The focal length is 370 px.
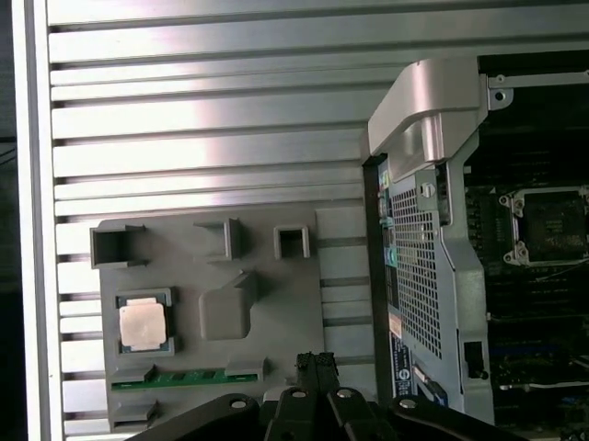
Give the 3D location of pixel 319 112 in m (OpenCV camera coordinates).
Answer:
(0.028, -0.114, 0.372)

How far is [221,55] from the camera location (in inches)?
14.76

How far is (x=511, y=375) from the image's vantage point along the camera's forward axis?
28.9 centimetres

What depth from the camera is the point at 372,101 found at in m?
0.372

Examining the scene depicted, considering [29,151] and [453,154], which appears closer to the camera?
[453,154]

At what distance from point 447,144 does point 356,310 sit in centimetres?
21.1

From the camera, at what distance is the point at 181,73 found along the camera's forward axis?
0.375m

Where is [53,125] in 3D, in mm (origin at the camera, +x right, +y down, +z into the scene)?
(-247, -103, 374)

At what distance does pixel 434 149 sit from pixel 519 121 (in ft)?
0.555

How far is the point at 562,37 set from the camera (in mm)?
373

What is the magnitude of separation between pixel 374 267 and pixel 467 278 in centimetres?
15.4

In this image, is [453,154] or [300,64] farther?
[300,64]

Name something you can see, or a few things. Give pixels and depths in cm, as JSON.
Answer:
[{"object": "cpu", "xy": [143, 323], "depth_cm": 34.5}, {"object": "green memory stick", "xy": [185, 377], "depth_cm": 34.6}, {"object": "case wall", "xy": [422, 238], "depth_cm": 24.5}, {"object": "bare socket", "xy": [550, 225], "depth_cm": 34.6}, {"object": "grey holder plate", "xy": [287, 303], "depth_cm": 36.2}]

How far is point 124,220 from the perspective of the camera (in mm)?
367

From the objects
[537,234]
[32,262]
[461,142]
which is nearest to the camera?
[461,142]

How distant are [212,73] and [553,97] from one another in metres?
0.298

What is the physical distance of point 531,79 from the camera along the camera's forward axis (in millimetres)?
201

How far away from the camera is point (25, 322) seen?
368mm
